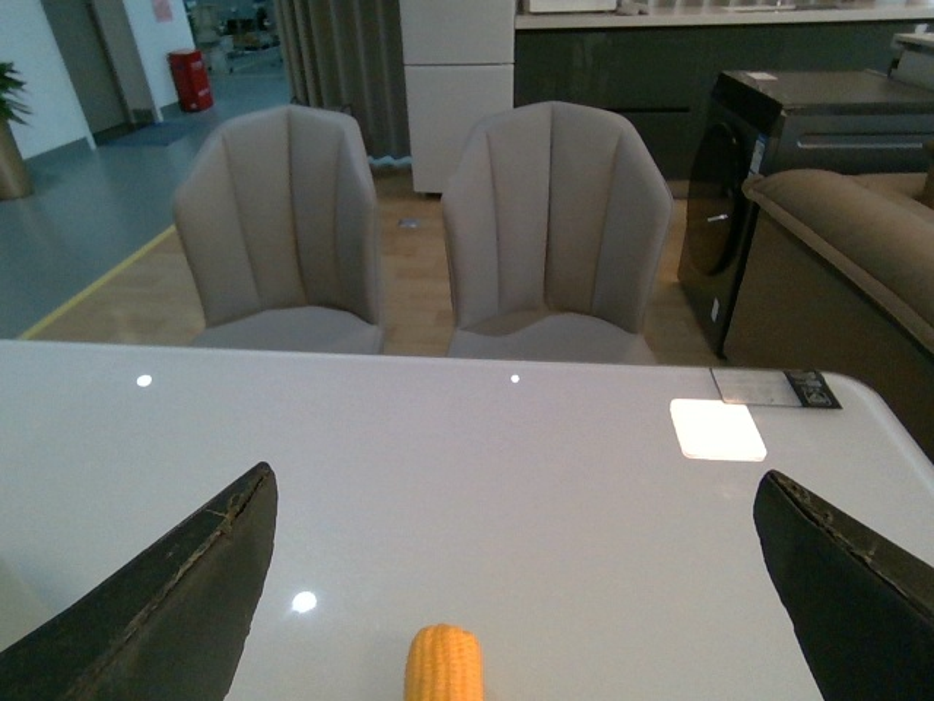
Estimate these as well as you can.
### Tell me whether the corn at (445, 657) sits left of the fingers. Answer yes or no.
yes

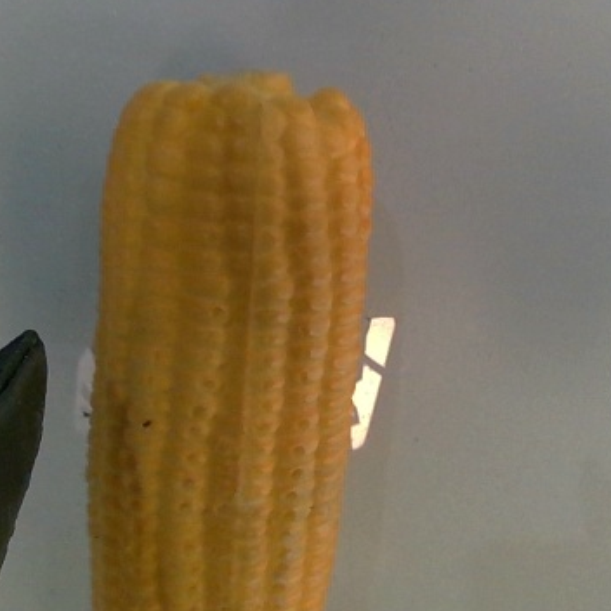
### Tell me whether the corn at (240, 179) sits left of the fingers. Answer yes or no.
yes

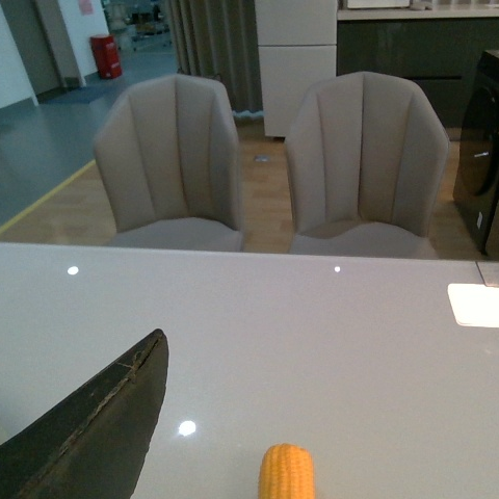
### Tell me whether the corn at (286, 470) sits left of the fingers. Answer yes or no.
yes

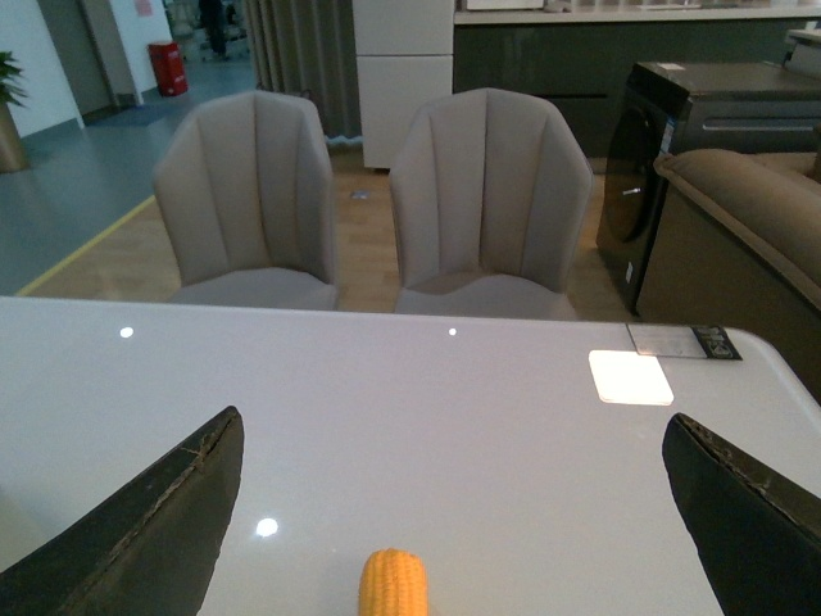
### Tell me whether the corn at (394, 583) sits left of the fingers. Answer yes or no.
yes

